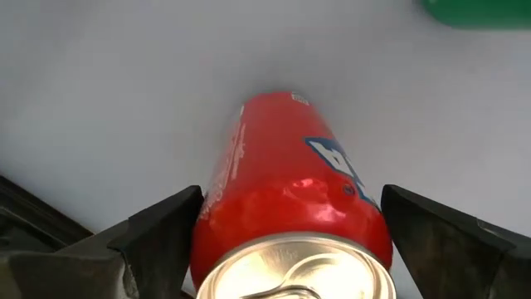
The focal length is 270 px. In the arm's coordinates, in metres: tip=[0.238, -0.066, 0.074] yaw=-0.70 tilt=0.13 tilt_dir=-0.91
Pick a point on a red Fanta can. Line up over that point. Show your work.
Red Fanta can: pixel (289, 191)
Spot straight below the gripper: (292, 198)
Offset right in the image ~ -0.007 m
Offset up in the image ~ 0.021 m
Image right, in the arm's axes = (cos(yaw), sin(yaw)) = (cos(-0.70), sin(-0.70)) = (0.765, -0.644)
Image up, in the arm's axes = (-sin(yaw), cos(yaw)) = (0.644, 0.765)
Move = offset right * image right + offset up * image up = -0.007 * (0.765, -0.644) + 0.021 * (0.644, 0.765) = (0.008, 0.021) m
Target = tip + move = (0.238, -0.066) + (0.008, 0.021) = (0.246, -0.045) m
Length of the move = sqrt(0.008**2 + 0.021**2) = 0.022 m
Lined up already (within 0.02 m)? 0.022 >= 0.02, so no
